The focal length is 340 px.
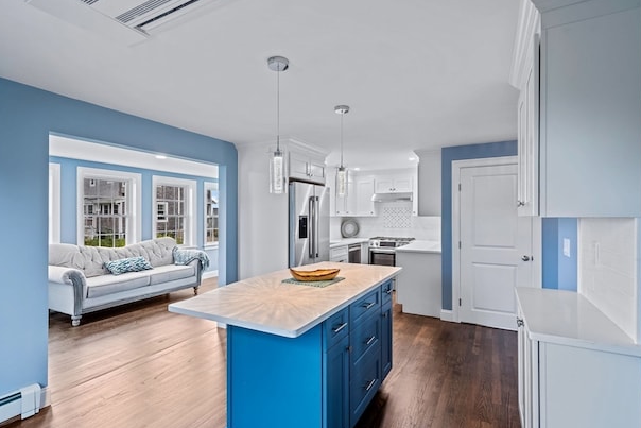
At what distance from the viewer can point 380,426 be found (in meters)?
2.20

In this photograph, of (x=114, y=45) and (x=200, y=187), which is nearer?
(x=114, y=45)

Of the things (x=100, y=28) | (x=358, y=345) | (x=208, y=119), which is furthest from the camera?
(x=208, y=119)

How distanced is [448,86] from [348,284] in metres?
1.54

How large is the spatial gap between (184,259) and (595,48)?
237 inches

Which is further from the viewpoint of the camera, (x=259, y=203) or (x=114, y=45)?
(x=259, y=203)

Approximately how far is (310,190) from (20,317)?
296cm

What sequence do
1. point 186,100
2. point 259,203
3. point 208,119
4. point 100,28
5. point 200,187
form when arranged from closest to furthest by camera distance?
1. point 100,28
2. point 186,100
3. point 208,119
4. point 259,203
5. point 200,187

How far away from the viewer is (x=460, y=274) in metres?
4.30

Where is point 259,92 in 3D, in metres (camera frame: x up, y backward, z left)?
(0.88, -2.48, 0.45)

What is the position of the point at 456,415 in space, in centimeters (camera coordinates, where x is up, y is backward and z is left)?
(-137, -231, -92)

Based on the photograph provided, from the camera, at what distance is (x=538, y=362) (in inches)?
56.1

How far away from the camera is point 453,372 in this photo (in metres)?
2.96

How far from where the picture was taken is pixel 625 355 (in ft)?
4.21

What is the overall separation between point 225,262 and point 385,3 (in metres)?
3.35

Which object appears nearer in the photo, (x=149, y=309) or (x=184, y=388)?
(x=184, y=388)

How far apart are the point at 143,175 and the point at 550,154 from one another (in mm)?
6492

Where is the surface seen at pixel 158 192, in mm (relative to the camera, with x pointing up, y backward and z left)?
(417, -6676, 3205)

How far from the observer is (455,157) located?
433 centimetres

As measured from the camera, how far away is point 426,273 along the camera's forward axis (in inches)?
180

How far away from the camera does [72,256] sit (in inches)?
191

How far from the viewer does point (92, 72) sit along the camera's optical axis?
211 centimetres

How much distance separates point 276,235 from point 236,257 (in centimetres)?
63
